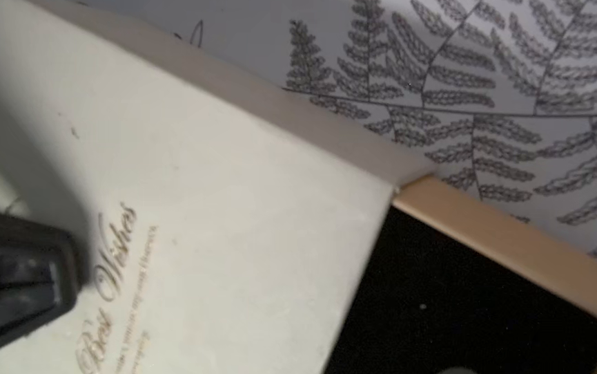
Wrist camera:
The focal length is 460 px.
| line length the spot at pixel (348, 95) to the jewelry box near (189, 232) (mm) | 47 |
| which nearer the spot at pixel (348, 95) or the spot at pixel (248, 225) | spot at pixel (248, 225) |
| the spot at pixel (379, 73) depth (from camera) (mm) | 108 |
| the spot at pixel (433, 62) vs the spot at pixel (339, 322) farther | spot at pixel (433, 62) |
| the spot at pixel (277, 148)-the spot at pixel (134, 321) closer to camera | spot at pixel (277, 148) |
